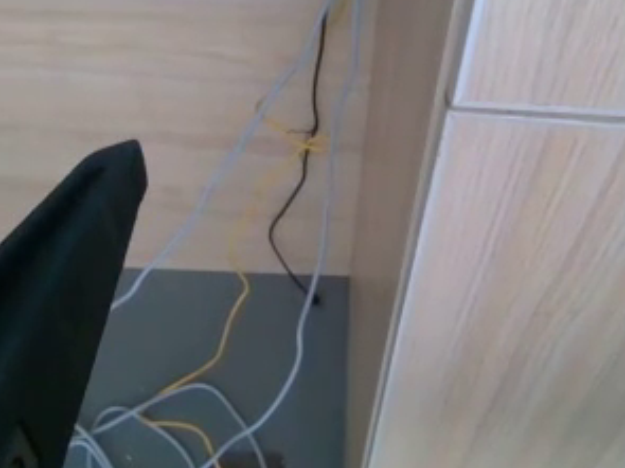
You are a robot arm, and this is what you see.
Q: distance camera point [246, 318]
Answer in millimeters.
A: roughly 1209 mm
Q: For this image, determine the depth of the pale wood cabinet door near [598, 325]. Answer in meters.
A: roughly 0.469 m
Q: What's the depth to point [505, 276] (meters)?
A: roughly 0.435 m
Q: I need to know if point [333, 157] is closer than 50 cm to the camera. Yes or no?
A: no
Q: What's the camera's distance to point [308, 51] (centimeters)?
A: roughly 91.7 cm
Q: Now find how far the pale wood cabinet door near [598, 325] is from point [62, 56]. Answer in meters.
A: roughly 0.766 m
